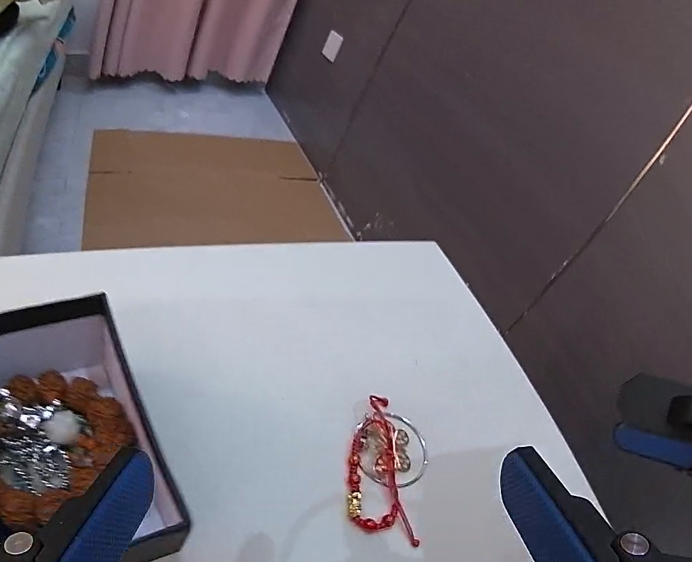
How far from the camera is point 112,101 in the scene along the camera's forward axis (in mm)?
1254

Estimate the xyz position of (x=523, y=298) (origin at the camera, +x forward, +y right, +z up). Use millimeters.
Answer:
(739, 319, -25)

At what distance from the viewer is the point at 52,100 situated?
0.930 m

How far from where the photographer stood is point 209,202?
1065 mm

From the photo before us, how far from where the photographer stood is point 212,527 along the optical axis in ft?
0.595

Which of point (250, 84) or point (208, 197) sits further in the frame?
point (250, 84)

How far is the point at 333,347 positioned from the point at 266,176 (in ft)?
3.393

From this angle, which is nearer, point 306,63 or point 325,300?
point 325,300

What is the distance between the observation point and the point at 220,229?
3.314 ft

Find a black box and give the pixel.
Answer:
(151, 450)

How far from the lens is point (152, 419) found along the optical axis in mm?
209

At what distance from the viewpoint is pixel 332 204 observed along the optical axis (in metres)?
1.256

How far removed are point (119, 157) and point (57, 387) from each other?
1086mm

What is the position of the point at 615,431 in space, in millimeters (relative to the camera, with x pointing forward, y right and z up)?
(202, 153, -80)

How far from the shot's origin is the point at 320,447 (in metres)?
0.239

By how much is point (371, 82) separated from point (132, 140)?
70.5cm

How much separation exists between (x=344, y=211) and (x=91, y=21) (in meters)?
1.110

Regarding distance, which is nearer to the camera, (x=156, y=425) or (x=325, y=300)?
(x=156, y=425)
